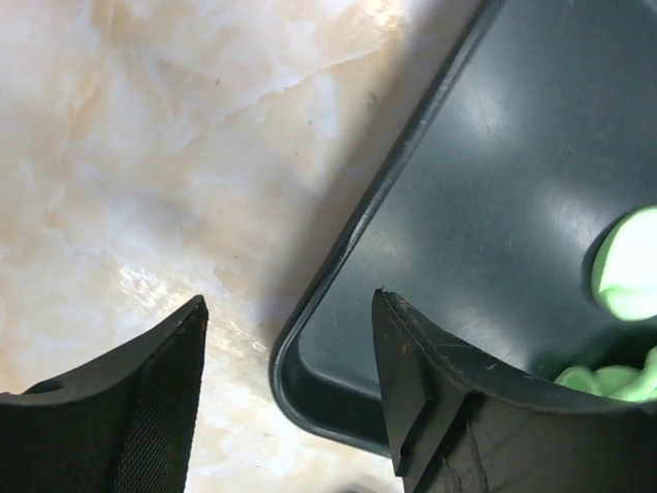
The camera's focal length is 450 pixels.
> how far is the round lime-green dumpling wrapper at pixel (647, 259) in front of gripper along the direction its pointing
5.6 centimeters.
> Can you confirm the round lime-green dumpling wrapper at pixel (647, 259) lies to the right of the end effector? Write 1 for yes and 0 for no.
1
